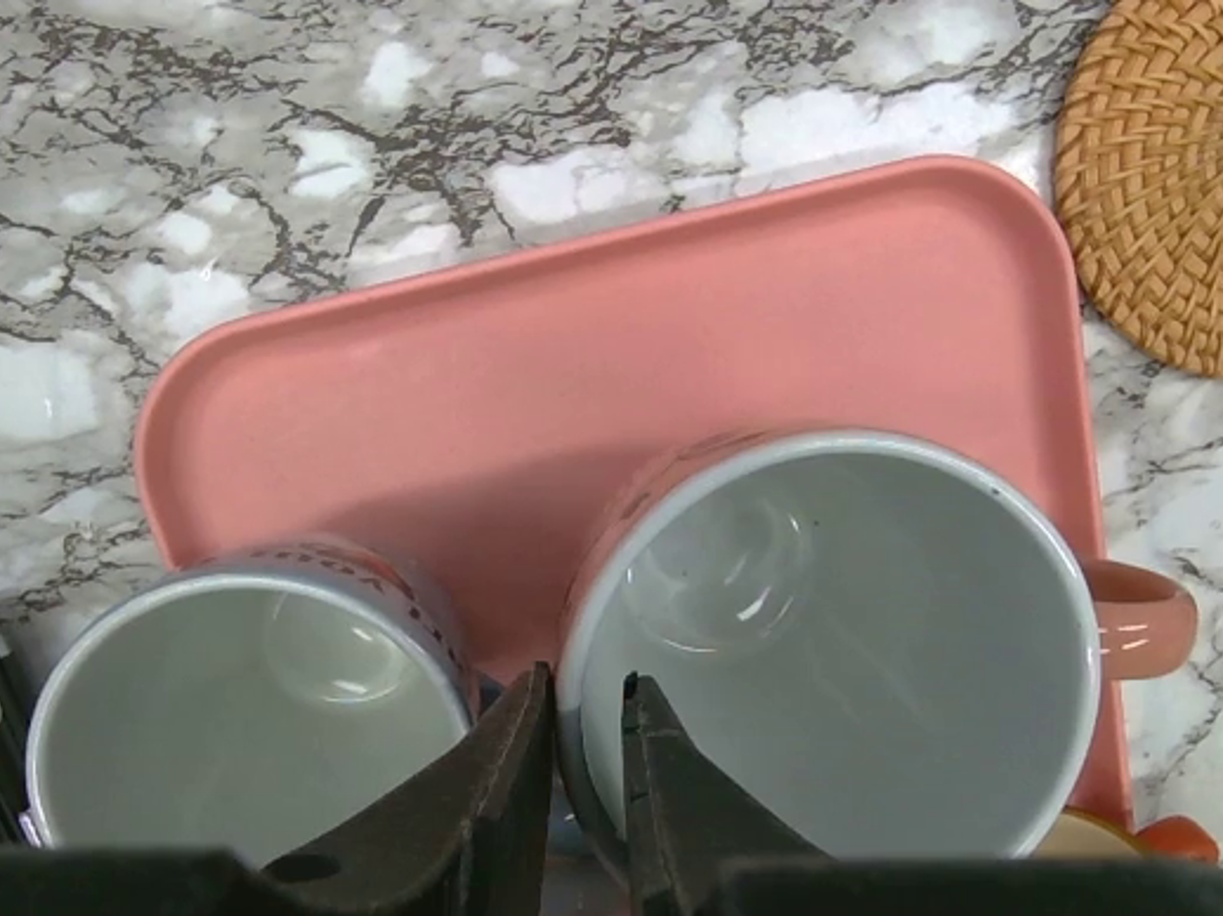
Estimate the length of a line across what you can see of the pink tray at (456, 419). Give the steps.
True span ≈ 22.0 cm
Edges: (157, 533), (1079, 341)
Span in pixels = √((1079 − 157)² + (533 − 341)²) = 942 px
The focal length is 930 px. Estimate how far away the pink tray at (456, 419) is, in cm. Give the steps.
Distance = focal length × true span / span in pixels = 930 × 22.0 / 942 = 21.7 cm
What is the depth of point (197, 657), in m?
0.180
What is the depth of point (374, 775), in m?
0.204
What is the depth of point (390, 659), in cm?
22.1
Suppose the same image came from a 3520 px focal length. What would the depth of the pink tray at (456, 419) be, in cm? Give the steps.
Distance = focal length × true span / span in pixels = 3520 × 22.0 / 942 = 82.2 cm
